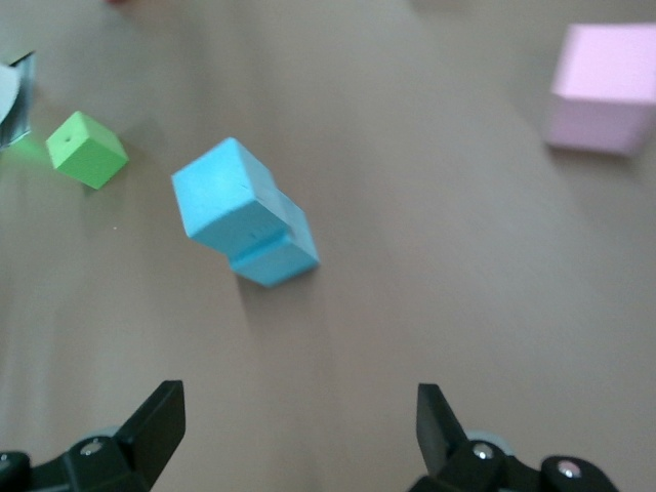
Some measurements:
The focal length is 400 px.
Between the spot at (539, 234) and the spot at (66, 199), the object deeper in the scene is the spot at (66, 199).
